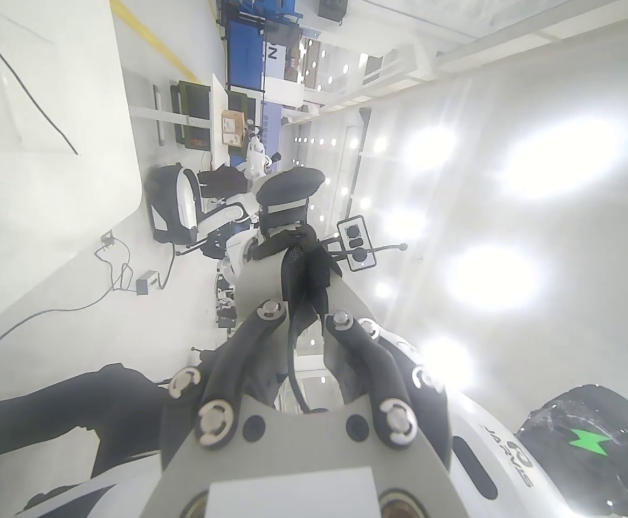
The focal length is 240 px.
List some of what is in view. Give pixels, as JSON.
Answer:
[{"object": "tie", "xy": [390, 248]}]

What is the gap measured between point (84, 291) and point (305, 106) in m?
6.375

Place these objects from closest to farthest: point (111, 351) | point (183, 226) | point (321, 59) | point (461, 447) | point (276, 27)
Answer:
point (461, 447) < point (111, 351) < point (183, 226) < point (276, 27) < point (321, 59)

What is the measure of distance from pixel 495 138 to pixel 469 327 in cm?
305.1

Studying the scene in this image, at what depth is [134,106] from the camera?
5.478 ft

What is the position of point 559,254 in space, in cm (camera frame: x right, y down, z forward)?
(326.5, -6.7, 322.9)

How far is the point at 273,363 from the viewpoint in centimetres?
9.2

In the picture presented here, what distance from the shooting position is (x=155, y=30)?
190.7 cm

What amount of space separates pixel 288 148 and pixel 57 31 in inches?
259.25

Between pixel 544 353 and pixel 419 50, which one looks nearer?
pixel 544 353

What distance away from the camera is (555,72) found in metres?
3.315

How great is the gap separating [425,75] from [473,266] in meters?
3.661

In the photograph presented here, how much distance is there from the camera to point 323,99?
19.646 feet

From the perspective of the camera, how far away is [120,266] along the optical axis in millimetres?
1596

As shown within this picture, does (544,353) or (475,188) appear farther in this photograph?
(475,188)

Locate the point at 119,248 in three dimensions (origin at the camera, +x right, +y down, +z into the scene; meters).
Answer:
(-1.291, -0.069, 1.589)

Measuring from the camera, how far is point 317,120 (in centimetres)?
631.8

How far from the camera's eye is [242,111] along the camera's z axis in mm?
2434
